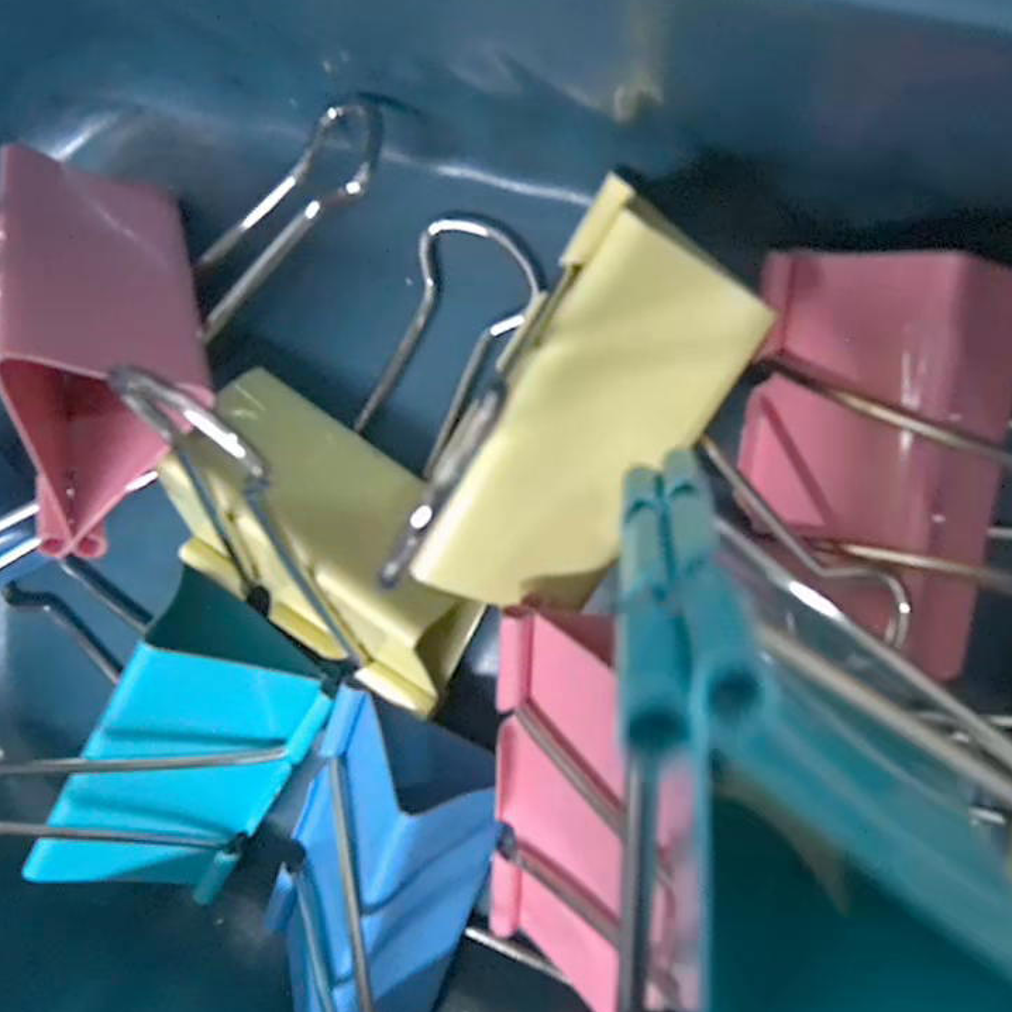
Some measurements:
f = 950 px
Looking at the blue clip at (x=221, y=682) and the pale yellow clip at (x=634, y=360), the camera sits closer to the pale yellow clip.
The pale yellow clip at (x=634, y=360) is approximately 2.2 cm in width.
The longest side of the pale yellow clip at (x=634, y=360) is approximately 5.0 cm.
